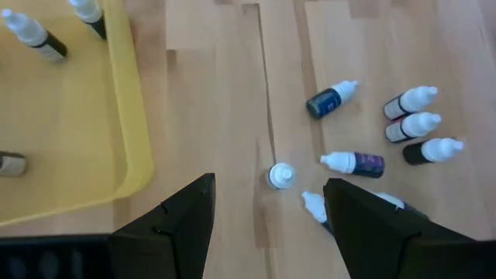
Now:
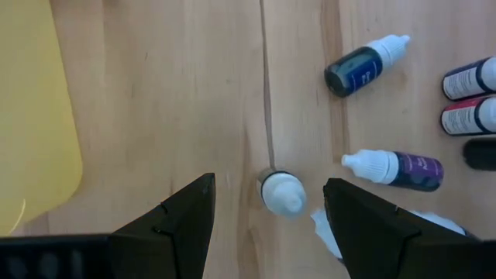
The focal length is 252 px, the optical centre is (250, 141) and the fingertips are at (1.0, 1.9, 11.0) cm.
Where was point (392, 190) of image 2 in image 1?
[357, 178]
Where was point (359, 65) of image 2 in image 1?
[326, 99]
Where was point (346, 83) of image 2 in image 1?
[318, 110]
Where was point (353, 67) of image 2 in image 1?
[322, 100]
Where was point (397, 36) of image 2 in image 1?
[349, 82]
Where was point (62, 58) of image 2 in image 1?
[142, 100]
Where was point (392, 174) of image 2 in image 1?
[352, 166]
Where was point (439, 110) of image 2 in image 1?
[383, 126]
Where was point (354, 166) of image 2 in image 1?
[328, 162]
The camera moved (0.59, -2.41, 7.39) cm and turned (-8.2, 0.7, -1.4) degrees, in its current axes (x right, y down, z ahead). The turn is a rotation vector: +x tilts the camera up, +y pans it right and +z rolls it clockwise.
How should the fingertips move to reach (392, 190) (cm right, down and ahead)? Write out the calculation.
In image 1: (357, 178)
Lens distortion: small
With the camera's turn undone = (357, 178) rotated by (8.2, -0.7, 1.4) degrees = (352, 144)
Disparity in y = 144 − 190 = -46 px
Pixels from centre = 144 − 141 = 3 px
Depth = (focal length × move down − pixels from centre × move ahead) / disparity = (252 × (-2.41) − 3 × 7.39) / (-46) = (-607.32 − 22.17) / (-46) = -629.49 / (-46) = 13.7 cm
Right of the camera = (x − centre x) × depth / focal length = (392 − 250) × 13.7 / 252 = 7.7 cm
Down from the camera = (y − centre y) × depth / focal length = (190 − 141) × 13.7 / 252 = 2.7 cm
Offset = (right, down, depth) − fingertips = (7.7, 2.7, 13.7) − (1.0, 1.9, 11.0) = (6.7, 0.8, 2.7) cm
Would closing now pinch that exact spot? no
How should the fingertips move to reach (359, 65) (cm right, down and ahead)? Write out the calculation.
In image 1: (326, 99)
Lens distortion: small
With the camera's turn undone = (326, 99) rotated by (8.2, -0.7, 1.4) degrees = (327, 63)
Disparity in x = 327 − 359 = -32 px
Pixels from centre = 327 − 250 = 77 px
Depth = (focal length × move right − pixels from centre × move ahead) / disparity = (252 × 0.59 − 77 × 7.39) / (-32) = (148.68 − 569.03) / (-32) = -420.35 / (-32) = 13.1 cm
Right of the camera = (x − centre x) × depth / focal length = (359 − 250) × 13.1 / 252 = 5.7 cm
Down from the camera = (y − centre y) × depth / focal length = (65 − 141) × 13.1 / 252 = -4.0 cm
Offset = (right, down, depth) − fingertips = (5.7, -4.0, 13.1) − (1.0, 1.9, 11.0) = (4.7, -5.9, 2.1) cm
Would closing now pinch that exact spot? no
